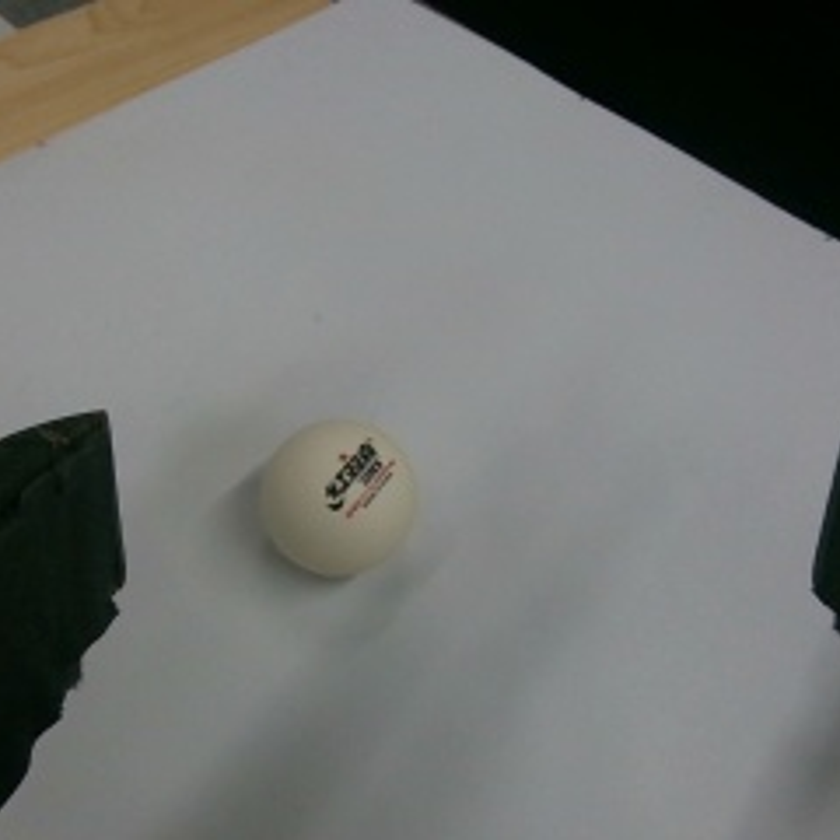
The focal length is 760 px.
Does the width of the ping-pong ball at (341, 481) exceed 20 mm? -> yep
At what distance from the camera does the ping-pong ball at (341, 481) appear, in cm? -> 17.8 cm
